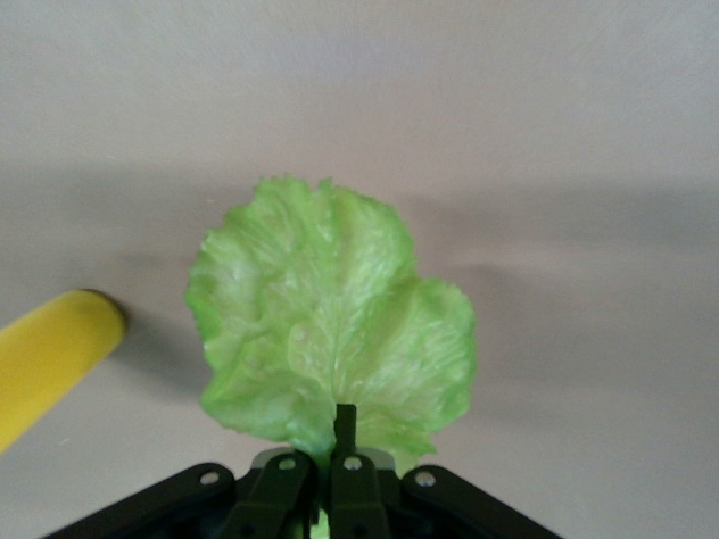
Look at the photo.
Which sits in front relative to the camera, pixel 410,46 or pixel 468,386? pixel 468,386
How far does the camera sit from pixel 410,412? Measure in inches. Round it. 6 inches
dist pixel 526,82 to pixel 143,254? Measure in inches. Round it. 9 inches
i need the depth for pixel 49,420
Measure in inches. Round it. 13 inches
Depth check: which is nearer the camera, pixel 526,82 or pixel 125,436? pixel 526,82
Straight-line distance, pixel 468,386 to pixel 125,436? Measure in inches. Round it. 11 inches
How far back from the lens is pixel 143,254? Measure in inches. Round it. 11 inches
